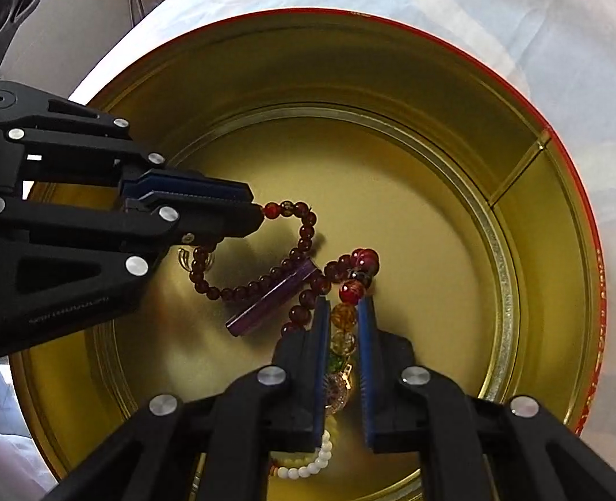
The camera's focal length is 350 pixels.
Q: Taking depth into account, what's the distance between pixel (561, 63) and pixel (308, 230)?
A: 24.2 cm
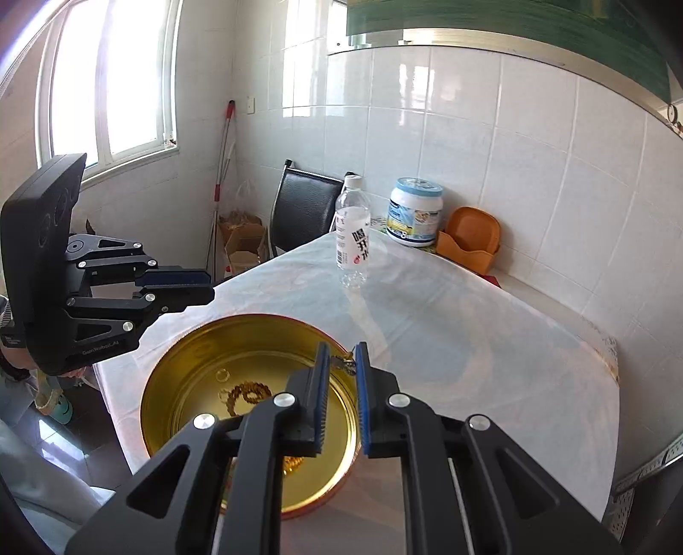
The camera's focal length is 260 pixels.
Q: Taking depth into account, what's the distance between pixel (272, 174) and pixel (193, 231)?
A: 62.4 cm
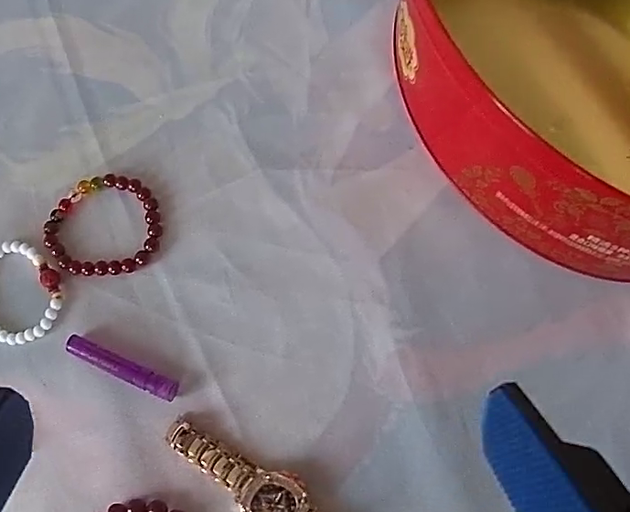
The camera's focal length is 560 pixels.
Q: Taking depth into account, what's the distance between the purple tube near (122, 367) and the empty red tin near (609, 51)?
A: 34.3 cm
